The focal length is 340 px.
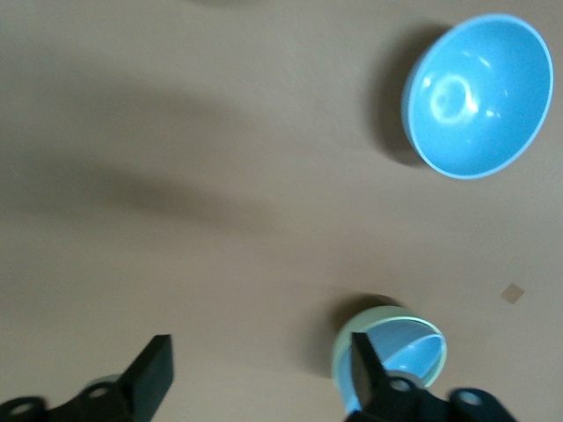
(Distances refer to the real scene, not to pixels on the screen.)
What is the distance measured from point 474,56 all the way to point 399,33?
73mm

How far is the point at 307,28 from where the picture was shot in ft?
0.992

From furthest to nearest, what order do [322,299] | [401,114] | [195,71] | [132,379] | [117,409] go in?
[322,299], [401,114], [195,71], [132,379], [117,409]

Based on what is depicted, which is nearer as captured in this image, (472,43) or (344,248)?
(472,43)

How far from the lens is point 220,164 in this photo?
33.4 cm

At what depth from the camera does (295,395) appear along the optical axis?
1.492 ft

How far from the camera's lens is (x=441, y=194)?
14.92 inches

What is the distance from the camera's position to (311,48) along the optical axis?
309 millimetres

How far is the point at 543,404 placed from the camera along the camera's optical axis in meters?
0.531

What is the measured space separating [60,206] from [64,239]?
3.5 centimetres

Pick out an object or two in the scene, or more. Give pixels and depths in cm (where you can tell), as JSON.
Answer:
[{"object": "lone blue bowl", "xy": [478, 97], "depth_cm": 33.2}, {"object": "green bowl", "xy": [346, 347]}]

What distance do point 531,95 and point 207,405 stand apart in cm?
50.2

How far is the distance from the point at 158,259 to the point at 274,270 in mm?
125

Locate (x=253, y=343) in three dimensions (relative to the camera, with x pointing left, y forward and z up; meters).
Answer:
(0.037, 0.415, -0.157)

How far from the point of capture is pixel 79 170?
0.317 m

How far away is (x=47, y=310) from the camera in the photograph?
362 millimetres

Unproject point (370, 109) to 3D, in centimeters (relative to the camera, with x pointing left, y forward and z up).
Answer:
(-8.5, 33.5, 10.4)

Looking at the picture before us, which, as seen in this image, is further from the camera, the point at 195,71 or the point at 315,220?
the point at 315,220
